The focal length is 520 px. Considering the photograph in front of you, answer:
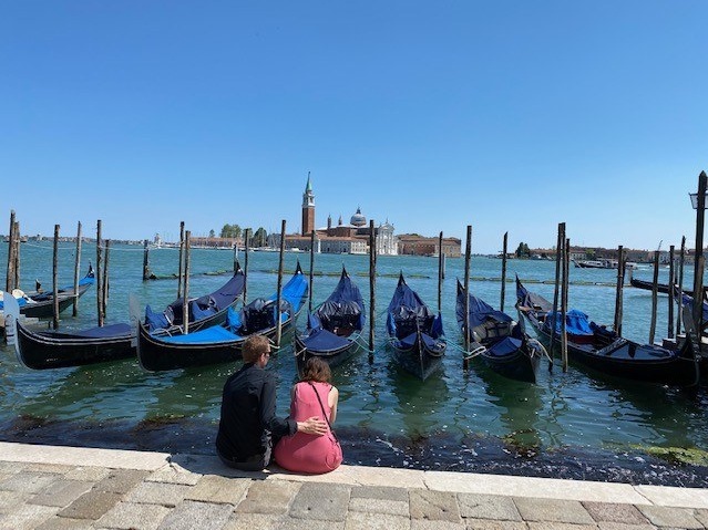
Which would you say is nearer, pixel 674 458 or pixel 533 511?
pixel 533 511

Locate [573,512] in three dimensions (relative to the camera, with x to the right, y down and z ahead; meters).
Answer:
(1.10, 1.25, 2.64)

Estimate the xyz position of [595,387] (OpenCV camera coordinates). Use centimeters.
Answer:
(363, 185, 788)

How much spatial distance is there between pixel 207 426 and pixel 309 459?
2782 millimetres

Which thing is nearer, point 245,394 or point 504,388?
point 245,394

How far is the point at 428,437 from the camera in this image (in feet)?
17.7

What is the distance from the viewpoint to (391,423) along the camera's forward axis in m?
5.87

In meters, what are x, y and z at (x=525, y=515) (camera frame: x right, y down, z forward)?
(0.85, 1.25, 2.61)

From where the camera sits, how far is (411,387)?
7546 mm

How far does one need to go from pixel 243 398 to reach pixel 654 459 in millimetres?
4138

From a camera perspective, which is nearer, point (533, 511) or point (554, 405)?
point (533, 511)

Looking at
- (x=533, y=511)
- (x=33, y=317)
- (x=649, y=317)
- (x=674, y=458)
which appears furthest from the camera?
(x=649, y=317)

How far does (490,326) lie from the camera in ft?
34.2

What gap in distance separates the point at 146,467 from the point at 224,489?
59cm

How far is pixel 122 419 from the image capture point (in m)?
5.64

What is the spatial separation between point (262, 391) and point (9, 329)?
5.47m

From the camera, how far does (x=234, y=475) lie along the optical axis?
2.95 meters

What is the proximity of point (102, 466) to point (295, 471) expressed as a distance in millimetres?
1125

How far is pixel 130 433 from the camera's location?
5.17 meters

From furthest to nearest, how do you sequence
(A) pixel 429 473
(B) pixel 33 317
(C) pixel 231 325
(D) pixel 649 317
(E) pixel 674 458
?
(D) pixel 649 317, (B) pixel 33 317, (C) pixel 231 325, (E) pixel 674 458, (A) pixel 429 473

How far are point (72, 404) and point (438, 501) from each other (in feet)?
17.0

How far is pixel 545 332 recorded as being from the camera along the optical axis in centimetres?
1091

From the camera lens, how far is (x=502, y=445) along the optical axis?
5.22 meters
